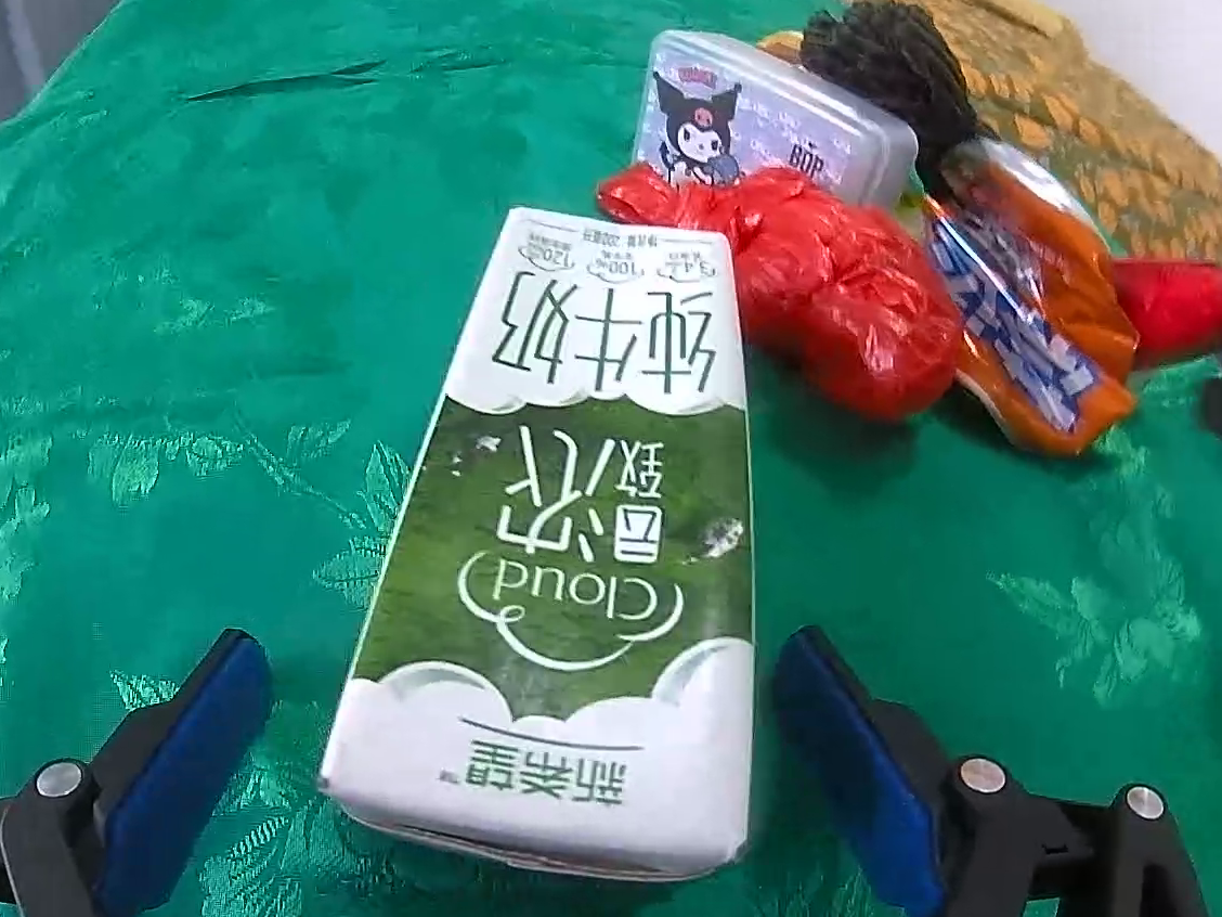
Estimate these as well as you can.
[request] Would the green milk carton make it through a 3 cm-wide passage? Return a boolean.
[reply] False
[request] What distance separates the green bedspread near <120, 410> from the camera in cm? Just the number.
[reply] 14.8
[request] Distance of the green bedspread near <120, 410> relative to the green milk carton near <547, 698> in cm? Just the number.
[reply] 13.6
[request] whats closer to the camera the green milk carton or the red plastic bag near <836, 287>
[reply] green milk carton
